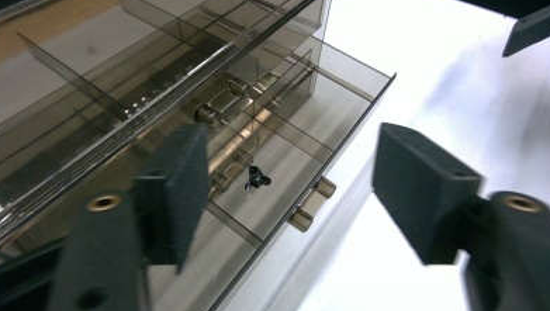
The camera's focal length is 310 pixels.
- hey which is further back, the spot at (256, 16) or the spot at (546, 96)
- The spot at (546, 96)
- At which pixel can you see the open drawer, and how far away, in centimeters?
- (303, 124), 27.2 centimeters
- How far is the spot at (370, 27) from me, looking through this camera (centimeters)?
- 36.0 centimeters
